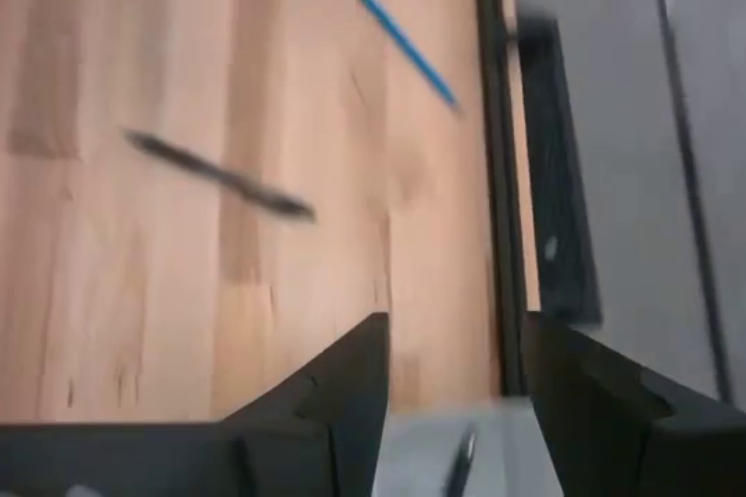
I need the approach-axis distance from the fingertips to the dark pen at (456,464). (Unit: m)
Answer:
0.176 meters more.
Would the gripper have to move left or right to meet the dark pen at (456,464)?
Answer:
right
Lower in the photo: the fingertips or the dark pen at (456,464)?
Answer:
The dark pen at (456,464) is lower in the photo.
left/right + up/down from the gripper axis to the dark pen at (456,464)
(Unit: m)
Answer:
It's 0.024 meters to the right and 0.228 meters down in the gripper's frame.
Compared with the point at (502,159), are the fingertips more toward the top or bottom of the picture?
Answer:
The fingertips are nearer the bottom of the picture than the point at (502,159).
